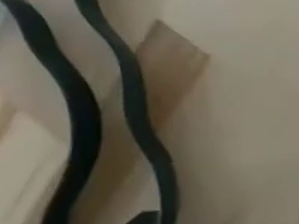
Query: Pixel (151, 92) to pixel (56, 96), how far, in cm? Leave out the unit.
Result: 3.4
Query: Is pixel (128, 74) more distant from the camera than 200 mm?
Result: No
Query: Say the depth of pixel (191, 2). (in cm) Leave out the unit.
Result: 15.5
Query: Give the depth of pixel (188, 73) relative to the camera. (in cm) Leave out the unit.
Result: 15.5
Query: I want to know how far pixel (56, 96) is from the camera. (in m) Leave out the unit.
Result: 0.171
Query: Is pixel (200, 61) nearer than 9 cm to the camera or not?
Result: No
